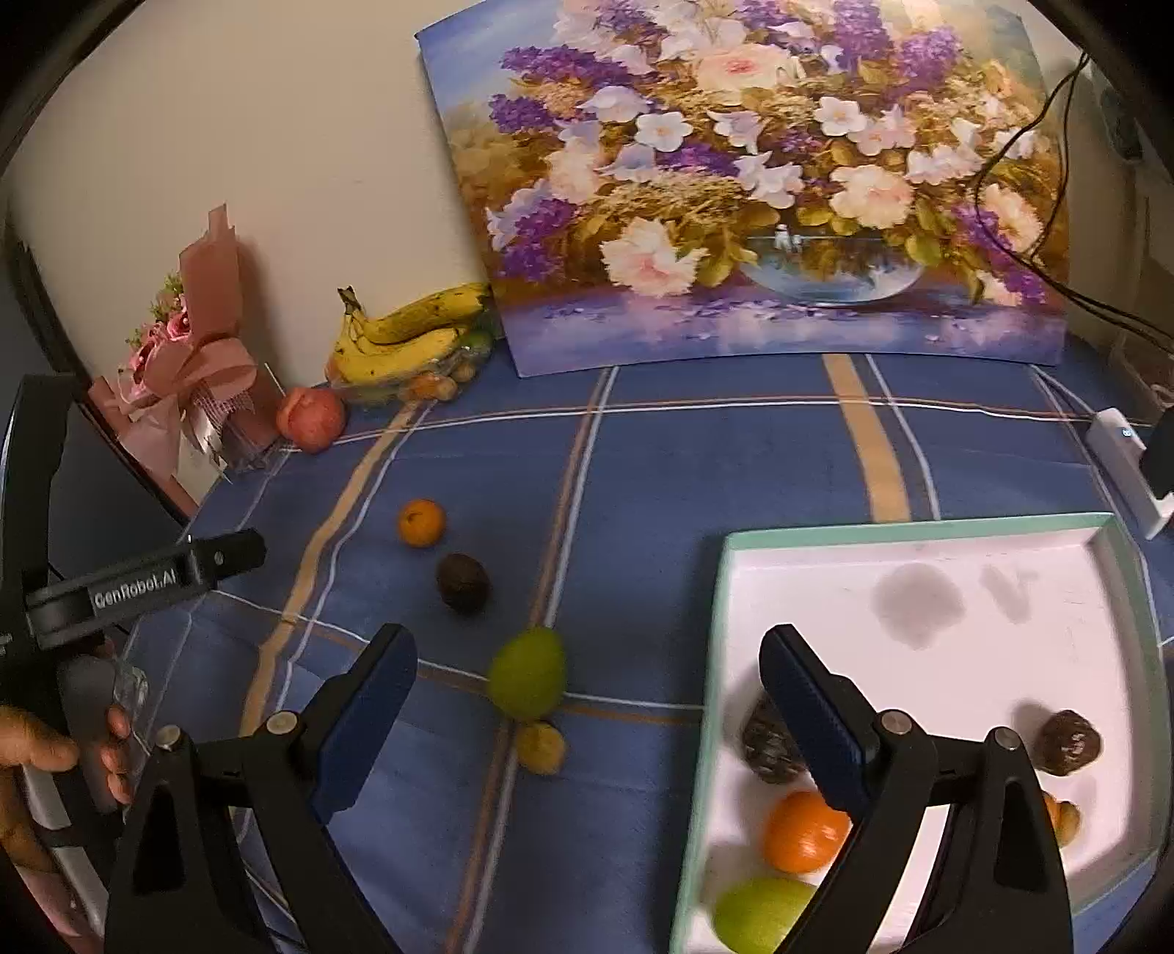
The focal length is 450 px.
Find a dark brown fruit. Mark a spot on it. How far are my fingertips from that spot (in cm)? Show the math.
Where the fingertips would meet: at (588, 627), depth ≈ 12.9 cm
Dark brown fruit: at (462, 581), depth ≈ 25.6 cm
Ahead = object depth - fingertip depth = 25.6 - 12.9 = 12.7 cm
Right of the fingertips ≈ -7.3 cm
Down from the fingertips ≈ 1.0 cm
Total distance = √(ahead² + right² + down²) = √(12.7² + (-7.3)² + 1.0²) = 14.7 cm
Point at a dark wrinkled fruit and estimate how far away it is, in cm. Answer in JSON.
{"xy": [768, 746], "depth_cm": 14.8}
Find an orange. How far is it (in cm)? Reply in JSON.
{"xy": [422, 518], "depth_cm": 30.4}
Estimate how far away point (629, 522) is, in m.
0.28
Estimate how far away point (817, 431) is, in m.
0.28
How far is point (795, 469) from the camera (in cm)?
26.4
